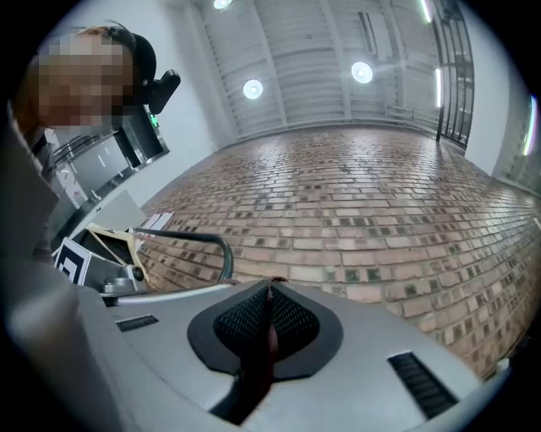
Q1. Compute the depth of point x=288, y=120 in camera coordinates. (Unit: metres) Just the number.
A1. 3.48

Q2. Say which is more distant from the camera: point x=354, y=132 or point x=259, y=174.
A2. point x=354, y=132

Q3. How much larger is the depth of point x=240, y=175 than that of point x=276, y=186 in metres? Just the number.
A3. 0.34

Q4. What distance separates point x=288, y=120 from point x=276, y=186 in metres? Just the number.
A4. 3.86

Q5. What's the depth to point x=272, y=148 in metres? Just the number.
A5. 1.86

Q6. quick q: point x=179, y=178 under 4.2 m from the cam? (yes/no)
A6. Yes

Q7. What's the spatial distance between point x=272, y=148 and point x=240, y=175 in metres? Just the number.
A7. 0.98

